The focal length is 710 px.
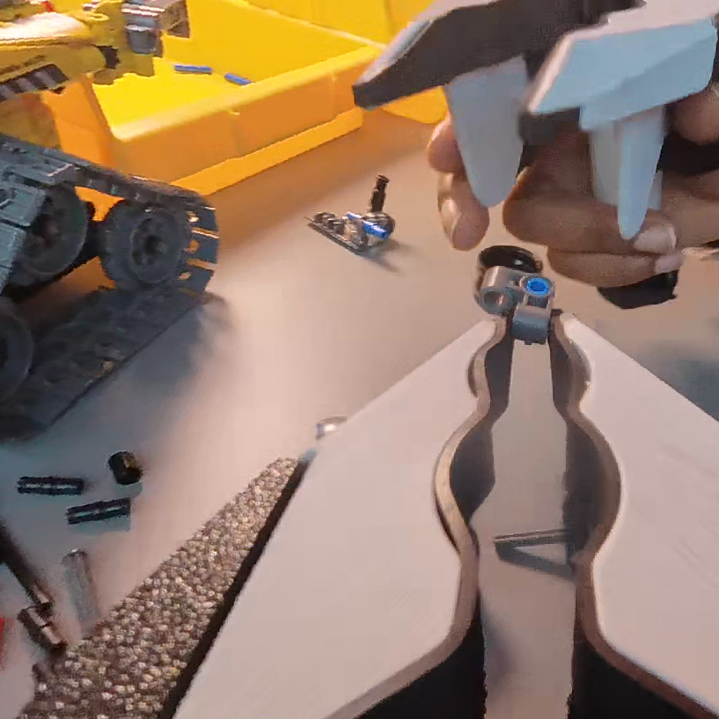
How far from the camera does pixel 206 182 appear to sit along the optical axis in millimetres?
394

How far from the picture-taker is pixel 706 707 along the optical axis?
0.06 m

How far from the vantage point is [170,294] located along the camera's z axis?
1.067 ft

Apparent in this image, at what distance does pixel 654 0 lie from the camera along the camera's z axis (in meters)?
0.18

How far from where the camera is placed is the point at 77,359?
0.29 meters

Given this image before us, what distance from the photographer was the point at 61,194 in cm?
26.5

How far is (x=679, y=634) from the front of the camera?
0.213 ft
